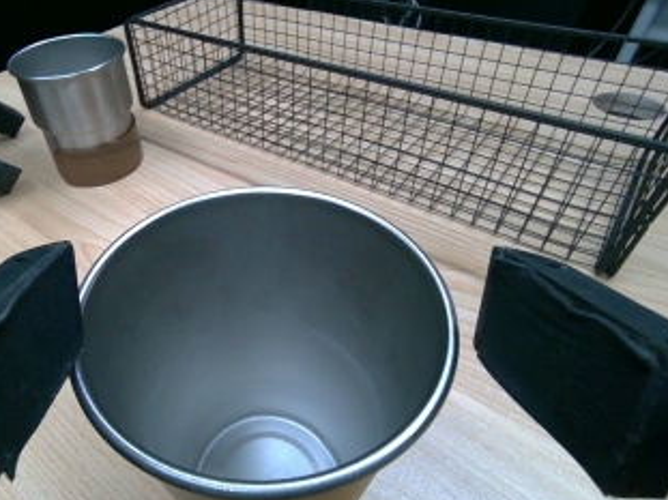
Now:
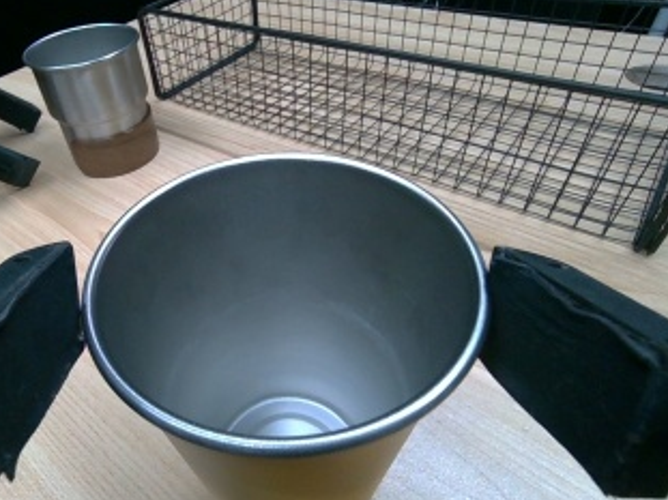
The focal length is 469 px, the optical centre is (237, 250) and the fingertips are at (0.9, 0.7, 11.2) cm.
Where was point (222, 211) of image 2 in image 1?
[212, 239]
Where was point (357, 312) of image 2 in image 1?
[340, 342]
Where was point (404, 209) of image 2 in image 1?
[385, 249]
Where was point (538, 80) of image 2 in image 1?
[509, 110]
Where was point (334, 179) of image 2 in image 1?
[320, 215]
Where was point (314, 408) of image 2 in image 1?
[294, 428]
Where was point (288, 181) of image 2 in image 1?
[278, 214]
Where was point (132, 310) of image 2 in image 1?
[117, 330]
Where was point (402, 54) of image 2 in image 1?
[383, 79]
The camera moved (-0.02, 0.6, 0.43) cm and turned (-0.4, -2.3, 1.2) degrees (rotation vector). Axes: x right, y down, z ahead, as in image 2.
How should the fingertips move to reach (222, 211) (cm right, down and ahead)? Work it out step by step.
Same point in image 1: (212, 239)
Lens distortion: small
Corrected for the turn = (212, 239) rotated by (0.4, 2.3, -1.2) degrees = (231, 236)
Shift in y = 236 − 211 = 25 px
Pixels from centre = 236 − 250 = -14 px
Depth = (focal length × move down − pixels from centre × move ahead) / shift = (469 × 0.6 − (-14) × 0.43) / 25 = (281.4 − (-6.02)) / 25 = 287.42 / 25 = 11.5 cm
Right of the camera = (x − centre x) × depth / focal length = (222 − 237) × 11.5 / 469 = -0.4 cm
Down from the camera = (y − centre y) × depth / focal length = (211 − 250) × 11.5 / 469 = -1.0 cm
Offset = (right, down, depth) − fingertips = (-0.4, -1.0, 11.5) − (0.9, 0.7, 11.2) = (-1.3, -1.7, 0.3) cm
Is that point where the fingertips would close? maybe
